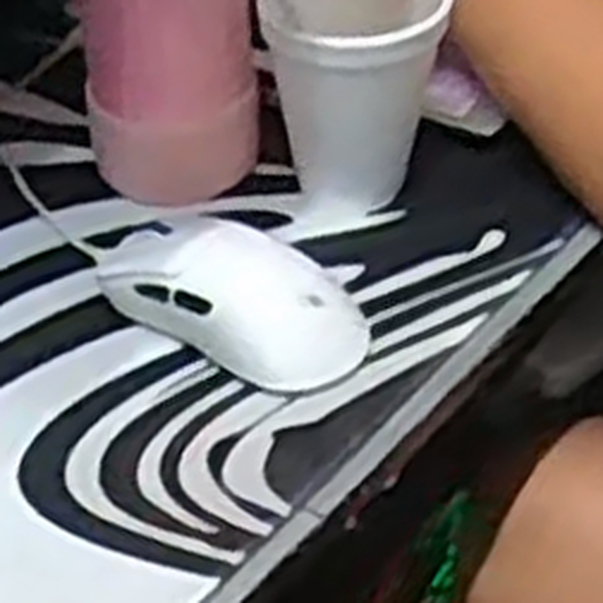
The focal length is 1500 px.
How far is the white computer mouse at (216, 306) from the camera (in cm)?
59.7
